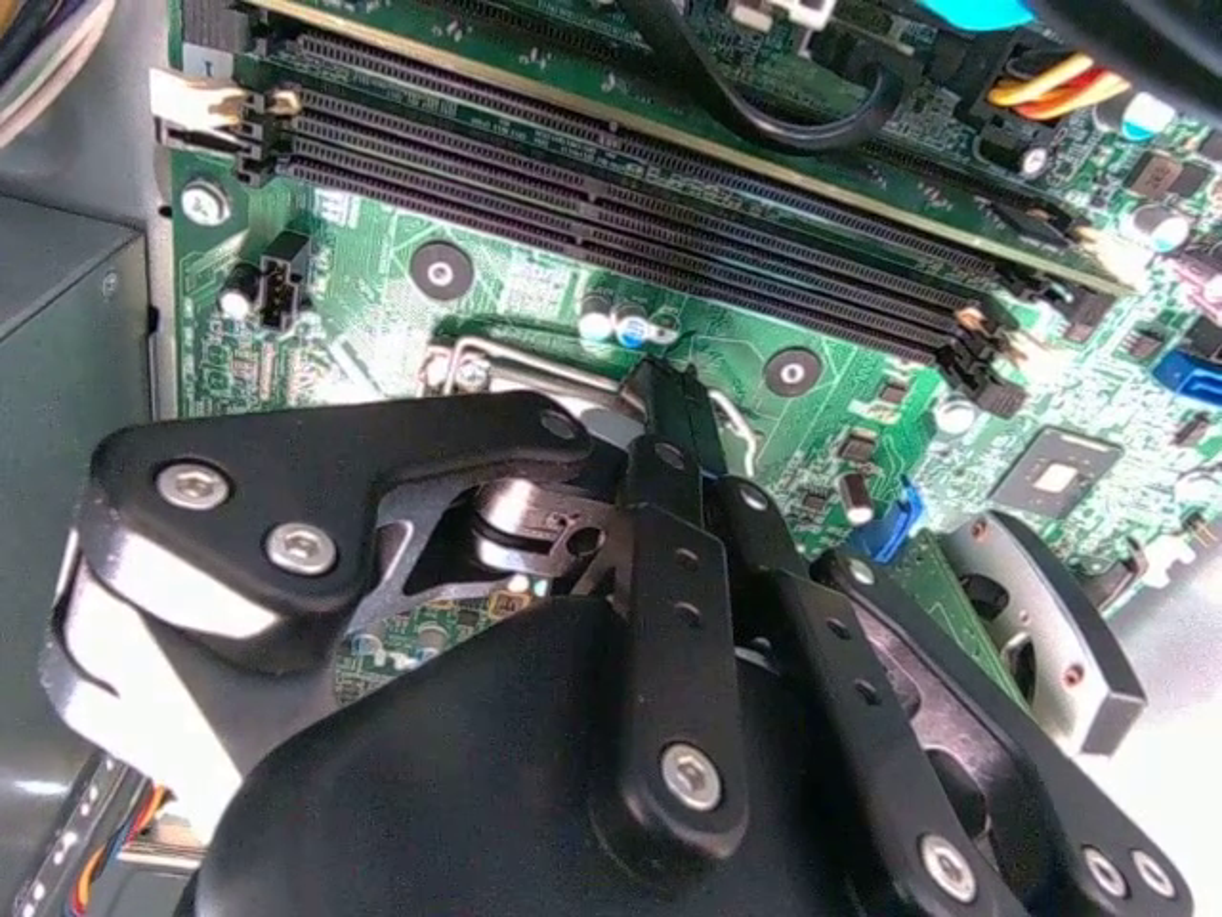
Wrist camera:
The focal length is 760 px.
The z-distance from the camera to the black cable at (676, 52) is 10.0 centimetres.
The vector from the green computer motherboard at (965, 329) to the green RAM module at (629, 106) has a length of 8.5 centimetres.
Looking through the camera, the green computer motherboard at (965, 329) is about 14.5 centimetres away.
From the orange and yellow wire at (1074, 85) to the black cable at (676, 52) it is 4.9 centimetres.
